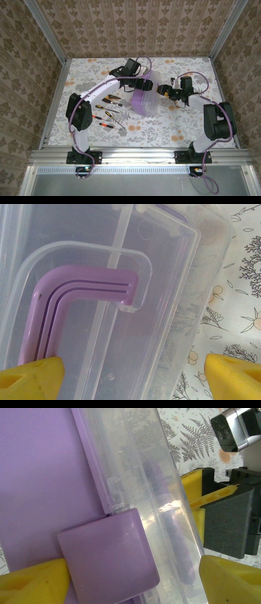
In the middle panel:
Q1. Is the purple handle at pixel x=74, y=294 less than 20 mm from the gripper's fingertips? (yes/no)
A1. no

